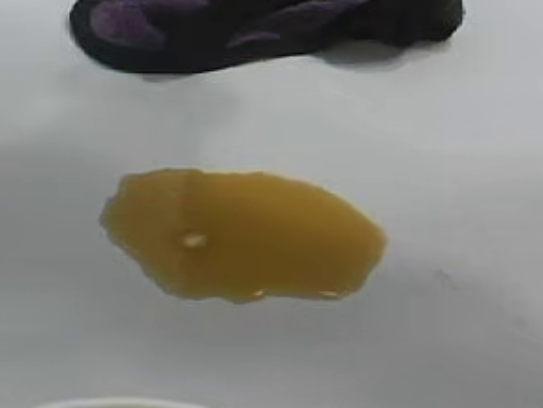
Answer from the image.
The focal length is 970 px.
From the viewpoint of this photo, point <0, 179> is eleven inches away.
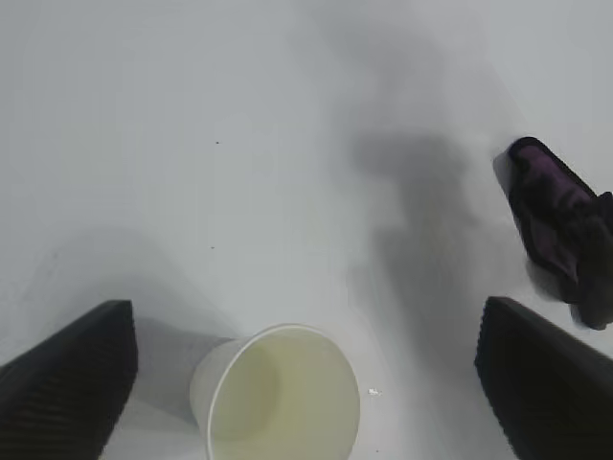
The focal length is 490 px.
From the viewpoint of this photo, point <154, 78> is eleven inches away.
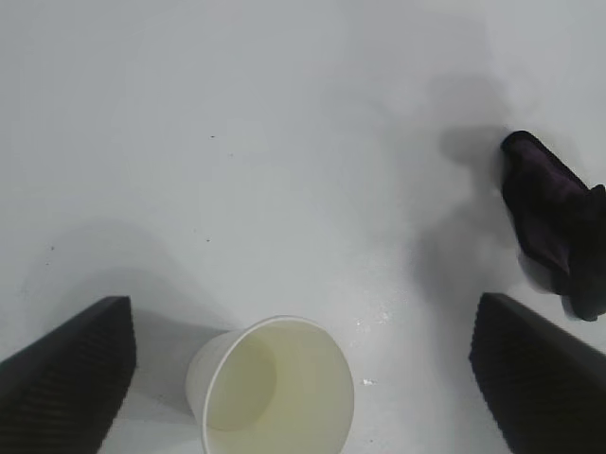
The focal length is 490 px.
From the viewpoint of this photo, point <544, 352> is four inches away.
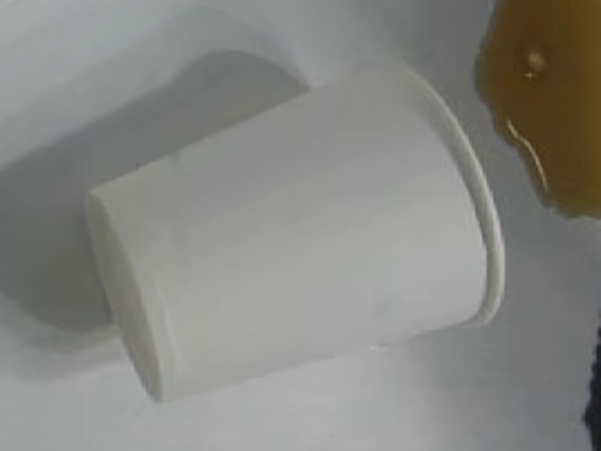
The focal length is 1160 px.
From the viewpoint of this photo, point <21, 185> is eleven inches away.
